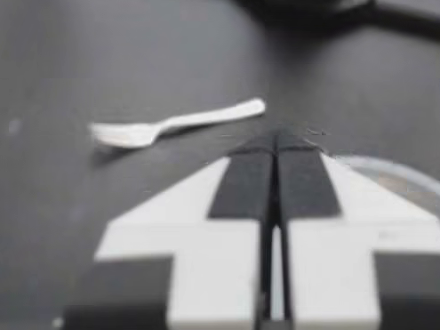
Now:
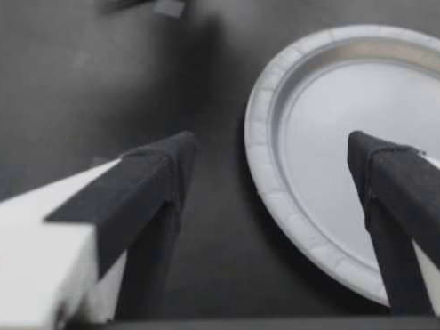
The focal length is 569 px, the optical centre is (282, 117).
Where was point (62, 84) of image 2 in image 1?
[62, 239]
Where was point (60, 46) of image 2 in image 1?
[59, 203]
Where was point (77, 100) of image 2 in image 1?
[76, 254]
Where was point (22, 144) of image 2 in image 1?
[26, 302]
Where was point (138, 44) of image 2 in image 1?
[129, 195]
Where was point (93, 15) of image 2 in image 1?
[89, 170]
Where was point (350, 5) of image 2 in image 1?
[321, 138]
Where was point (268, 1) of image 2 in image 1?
[246, 141]
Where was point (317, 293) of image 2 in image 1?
out of view
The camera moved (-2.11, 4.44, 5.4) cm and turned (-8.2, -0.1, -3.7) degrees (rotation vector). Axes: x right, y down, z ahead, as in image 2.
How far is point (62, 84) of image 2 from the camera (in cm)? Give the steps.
Match in image 1: (62, 239)
Lens distortion: small
Without the rotation = (62, 239) rotated by (8.2, 0.1, 3.7) degrees = (62, 142)
Shift in y = 142 - 84 = 58 px
Pixels from centre = 142 - 117 = 25 px
Depth = (focal length × move down - pixels from centre × move ahead) / shift = (569 × 4.44 - 25 × 5.4) / 58 = (2526.36 - 135) / 58 = 2391.36 / 58 = 41.2 cm
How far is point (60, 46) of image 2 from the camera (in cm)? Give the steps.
Match in image 1: (59, 203)
Lens distortion: small
Without the rotation = (59, 203) rotated by (8.2, 0.1, 3.7) degrees = (60, 107)
Shift in y = 107 - 46 = 61 px
Pixels from centre = 107 - 117 = -10 px
Depth = (focal length × move down - pixels from centre × move ahead) / shift = (569 × 4.44 - (-10) × 5.4) / 61 = (2526.36 - (-54)) / 61 = 2580.36 / 61 = 42.3 cm
